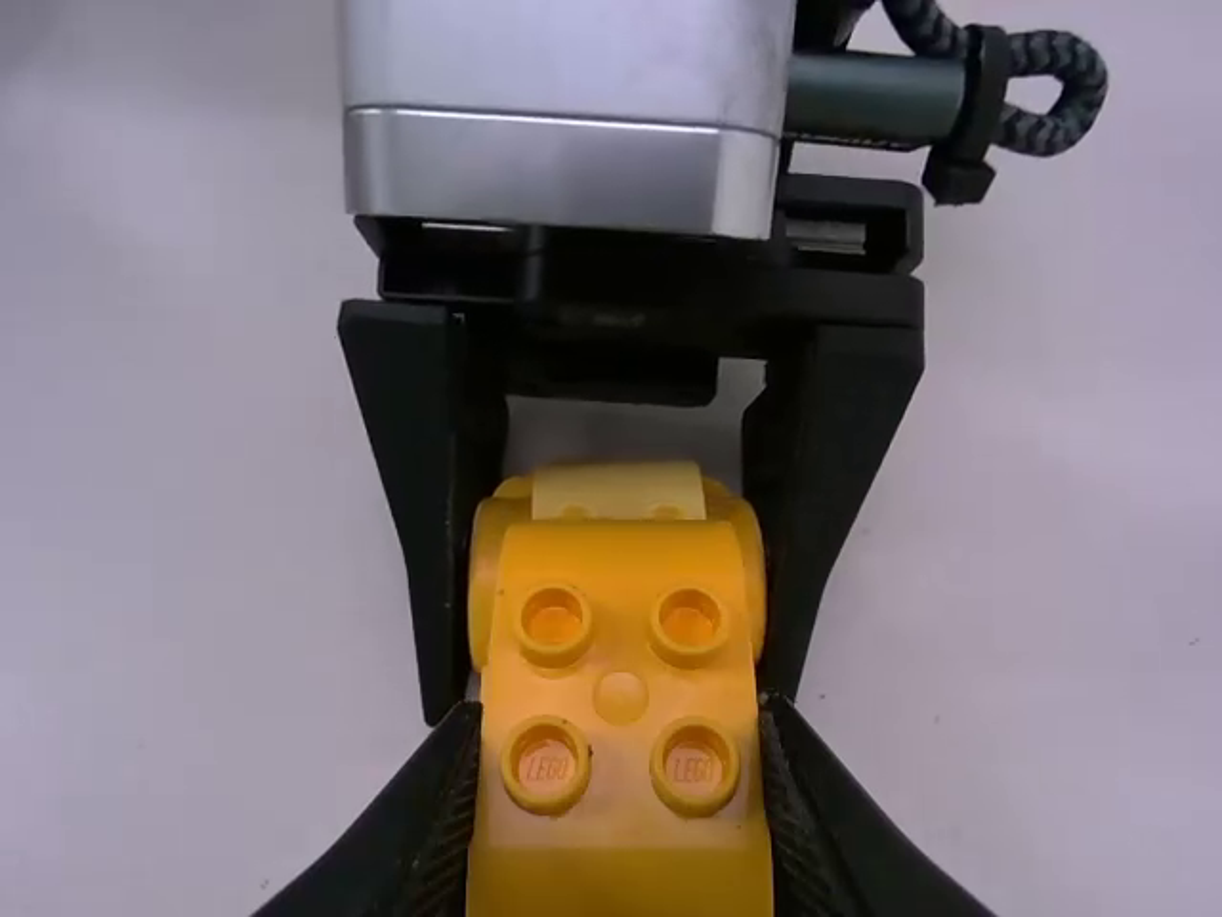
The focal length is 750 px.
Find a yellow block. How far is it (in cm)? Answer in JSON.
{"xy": [613, 625], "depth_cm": 9.3}
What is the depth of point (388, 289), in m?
0.122
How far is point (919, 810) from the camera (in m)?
0.149
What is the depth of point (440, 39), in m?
0.070
